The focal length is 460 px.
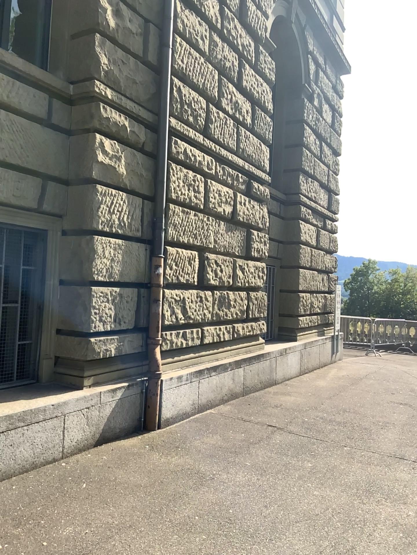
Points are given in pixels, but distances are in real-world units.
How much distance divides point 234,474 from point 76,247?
263cm

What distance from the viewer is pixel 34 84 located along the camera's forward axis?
14.3 feet

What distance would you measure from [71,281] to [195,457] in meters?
2.08

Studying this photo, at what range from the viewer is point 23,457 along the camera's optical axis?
3775 mm

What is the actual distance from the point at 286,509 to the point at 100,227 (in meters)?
3.07

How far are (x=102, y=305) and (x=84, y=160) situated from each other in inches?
58.9

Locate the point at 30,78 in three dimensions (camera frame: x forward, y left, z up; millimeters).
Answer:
(4312, 1645, 1798)

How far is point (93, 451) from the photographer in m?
4.36

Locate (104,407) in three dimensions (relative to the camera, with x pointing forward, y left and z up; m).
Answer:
(4.53, 1.01, -1.33)

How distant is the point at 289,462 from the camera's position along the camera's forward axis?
4418 millimetres

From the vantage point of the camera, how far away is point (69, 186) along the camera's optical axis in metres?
4.67

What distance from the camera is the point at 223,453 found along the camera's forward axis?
14.8 ft

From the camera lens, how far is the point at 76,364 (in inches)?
181

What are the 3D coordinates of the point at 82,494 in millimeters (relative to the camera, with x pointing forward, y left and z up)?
(3441, 927, -1654)

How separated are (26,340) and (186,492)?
2.11 metres

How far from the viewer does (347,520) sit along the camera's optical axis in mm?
3316

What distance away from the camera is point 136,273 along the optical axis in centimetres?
500
